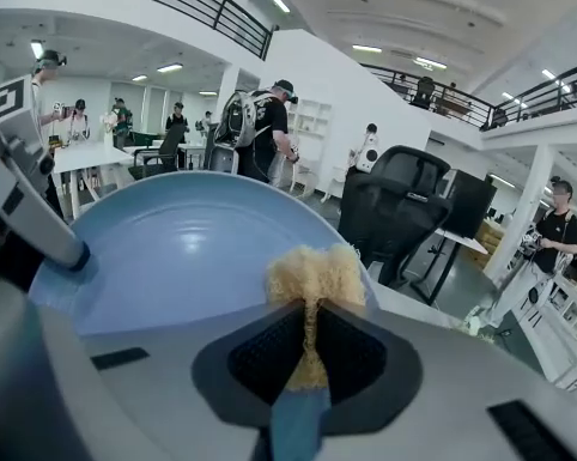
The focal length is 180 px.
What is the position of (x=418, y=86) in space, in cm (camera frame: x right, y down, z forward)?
(324.1, -362.3, 297.7)

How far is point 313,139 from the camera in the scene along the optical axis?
10.880 ft

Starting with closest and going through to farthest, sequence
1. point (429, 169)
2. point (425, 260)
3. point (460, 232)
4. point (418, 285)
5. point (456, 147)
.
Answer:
point (429, 169) → point (460, 232) → point (418, 285) → point (425, 260) → point (456, 147)

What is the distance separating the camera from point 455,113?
9.283 ft

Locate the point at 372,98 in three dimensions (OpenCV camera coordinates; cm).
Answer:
(152.3, -243.2, 256.5)

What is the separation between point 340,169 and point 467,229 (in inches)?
102.67

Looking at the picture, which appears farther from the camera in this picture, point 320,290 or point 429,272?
point 429,272

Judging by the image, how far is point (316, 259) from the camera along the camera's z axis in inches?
4.49

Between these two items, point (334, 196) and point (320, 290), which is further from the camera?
point (334, 196)

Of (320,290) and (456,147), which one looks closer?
(320,290)

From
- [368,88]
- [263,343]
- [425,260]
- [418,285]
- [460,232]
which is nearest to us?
[263,343]

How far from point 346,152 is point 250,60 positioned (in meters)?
2.921

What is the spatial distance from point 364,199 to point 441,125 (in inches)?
187.12

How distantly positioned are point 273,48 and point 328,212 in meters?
3.882

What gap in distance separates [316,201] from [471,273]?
2990mm

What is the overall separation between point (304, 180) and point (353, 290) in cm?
364.2

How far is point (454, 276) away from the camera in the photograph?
1.899m

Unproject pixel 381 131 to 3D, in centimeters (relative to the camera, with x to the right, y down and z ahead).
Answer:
(170.2, -183.5, 274.4)

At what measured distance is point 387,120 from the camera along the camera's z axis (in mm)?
2622

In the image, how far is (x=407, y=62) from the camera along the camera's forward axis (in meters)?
3.386

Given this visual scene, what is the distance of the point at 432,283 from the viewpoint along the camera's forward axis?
5.487 ft

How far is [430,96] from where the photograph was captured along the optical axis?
2.940 m

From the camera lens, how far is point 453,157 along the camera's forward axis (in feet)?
10.890
